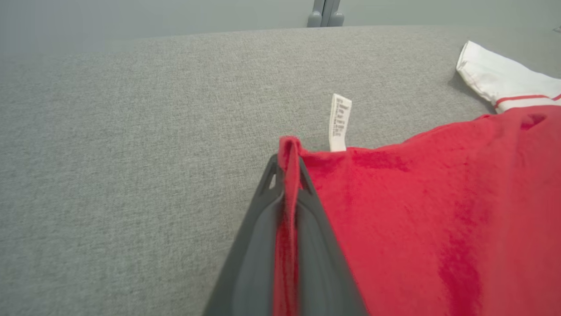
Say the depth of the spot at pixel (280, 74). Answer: 0.201m
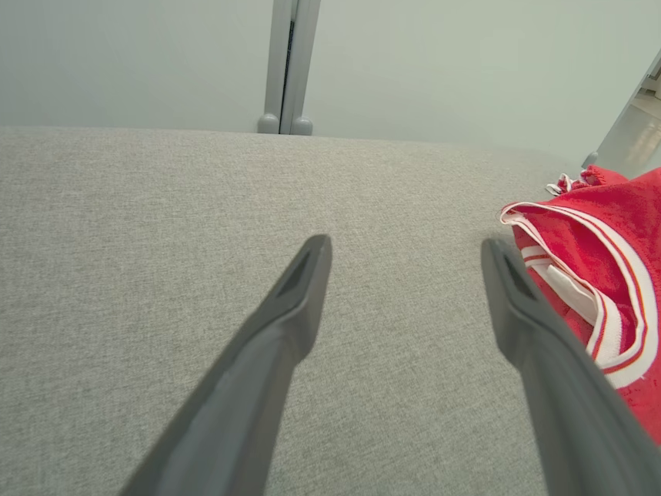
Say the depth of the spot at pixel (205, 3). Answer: 0.588m
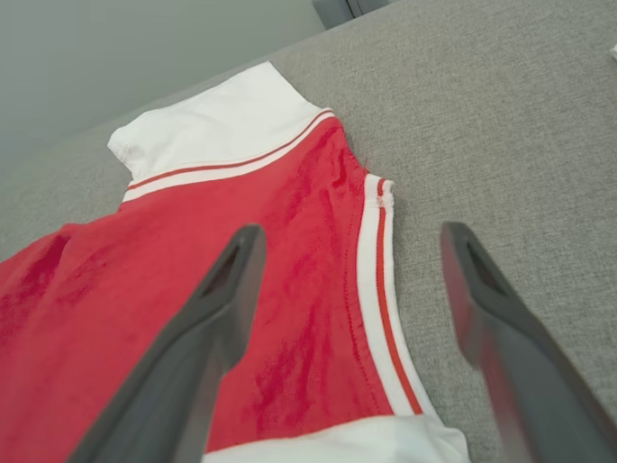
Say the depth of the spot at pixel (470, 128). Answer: 0.227m
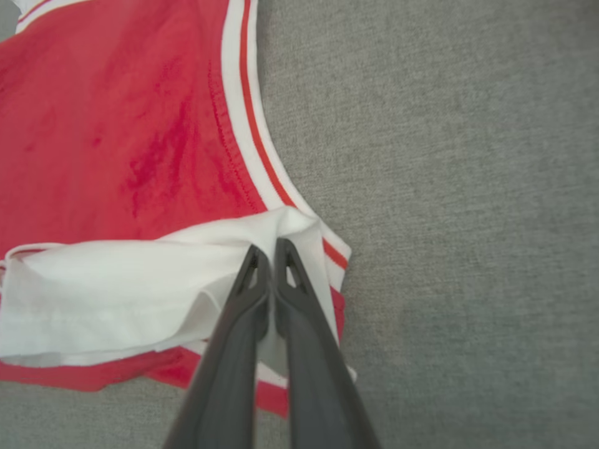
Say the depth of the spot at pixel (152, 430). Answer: 0.135m
